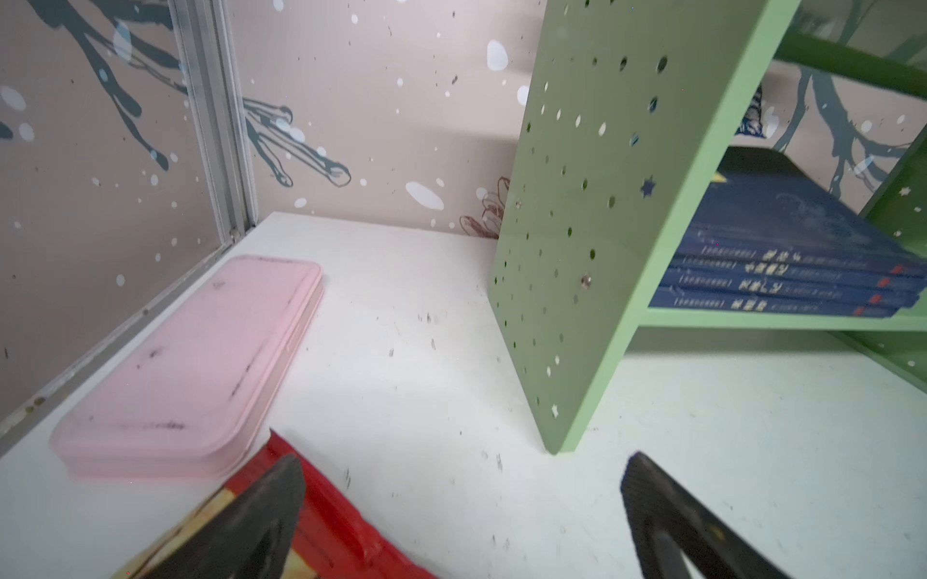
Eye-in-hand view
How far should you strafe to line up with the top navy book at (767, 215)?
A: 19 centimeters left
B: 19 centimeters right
B: 19 centimeters right

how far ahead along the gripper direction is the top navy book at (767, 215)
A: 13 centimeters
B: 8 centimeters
A: 13 centimeters

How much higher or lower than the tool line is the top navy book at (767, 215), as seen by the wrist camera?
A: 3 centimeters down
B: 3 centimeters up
B: 3 centimeters up

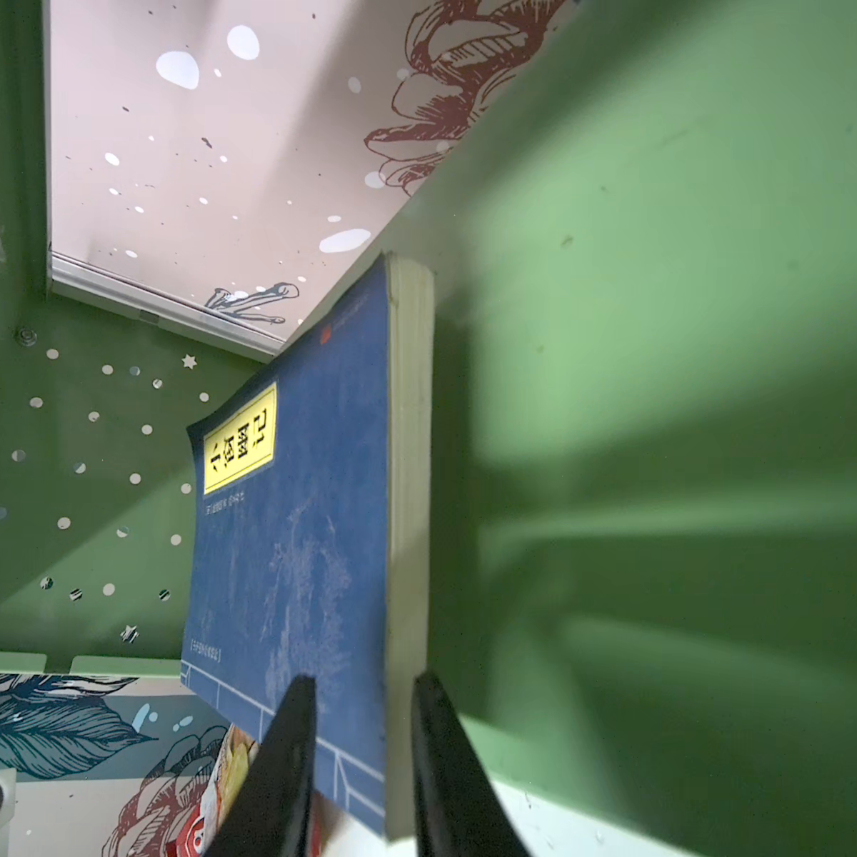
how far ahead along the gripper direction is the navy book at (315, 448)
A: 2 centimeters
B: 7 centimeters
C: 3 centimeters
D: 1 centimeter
B: 7 centimeters

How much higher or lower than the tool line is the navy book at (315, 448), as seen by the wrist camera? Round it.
1 centimeter up.

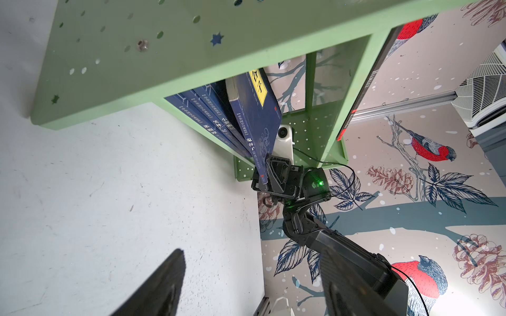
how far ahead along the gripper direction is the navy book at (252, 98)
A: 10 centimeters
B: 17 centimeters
B: 17 centimeters

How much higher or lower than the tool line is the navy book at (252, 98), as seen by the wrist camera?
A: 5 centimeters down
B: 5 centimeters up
B: 5 centimeters up

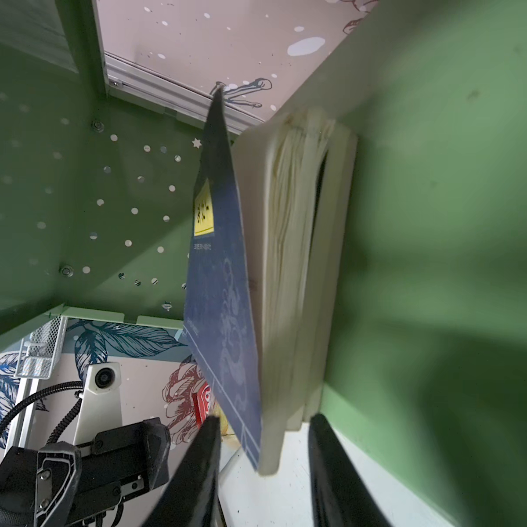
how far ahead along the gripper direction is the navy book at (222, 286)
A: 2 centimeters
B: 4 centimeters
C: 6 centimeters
C: 6 centimeters

